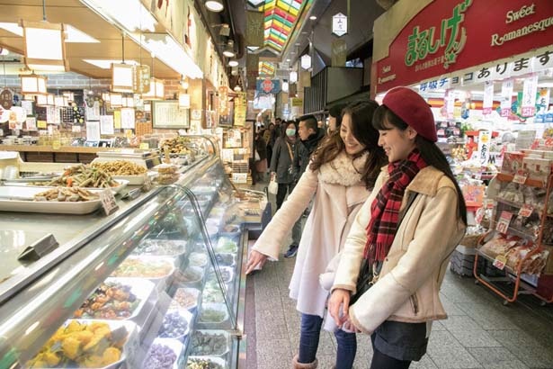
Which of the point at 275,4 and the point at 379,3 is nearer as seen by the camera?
the point at 379,3

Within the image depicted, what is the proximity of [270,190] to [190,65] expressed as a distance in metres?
2.58

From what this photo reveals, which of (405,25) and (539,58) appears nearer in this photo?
(539,58)

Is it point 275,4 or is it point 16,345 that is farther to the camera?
point 275,4

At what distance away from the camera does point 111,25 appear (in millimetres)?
5488

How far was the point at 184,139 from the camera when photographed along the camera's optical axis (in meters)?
5.70

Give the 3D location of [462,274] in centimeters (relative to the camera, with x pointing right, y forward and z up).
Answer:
(242, 511, -116)

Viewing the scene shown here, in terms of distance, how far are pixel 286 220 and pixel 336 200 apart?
1.09 ft

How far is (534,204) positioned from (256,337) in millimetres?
3203

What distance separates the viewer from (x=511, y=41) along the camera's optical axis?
4105 millimetres

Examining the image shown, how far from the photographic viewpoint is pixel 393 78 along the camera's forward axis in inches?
270

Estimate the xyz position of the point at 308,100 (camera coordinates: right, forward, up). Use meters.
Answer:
(1.61, 19.62, 4.19)

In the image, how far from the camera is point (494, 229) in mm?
4812

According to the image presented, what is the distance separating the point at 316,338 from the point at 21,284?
204 centimetres

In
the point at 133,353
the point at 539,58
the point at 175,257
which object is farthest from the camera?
the point at 539,58

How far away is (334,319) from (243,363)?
3.12 ft

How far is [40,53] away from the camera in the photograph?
345cm

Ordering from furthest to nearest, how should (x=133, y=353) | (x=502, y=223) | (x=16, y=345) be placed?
(x=502, y=223)
(x=133, y=353)
(x=16, y=345)

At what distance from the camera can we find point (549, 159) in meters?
4.02

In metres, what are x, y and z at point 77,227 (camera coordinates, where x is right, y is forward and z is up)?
(-0.74, 1.48, -0.16)

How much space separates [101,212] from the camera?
1688mm

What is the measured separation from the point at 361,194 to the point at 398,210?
62 cm

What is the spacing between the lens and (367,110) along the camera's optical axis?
2242 millimetres
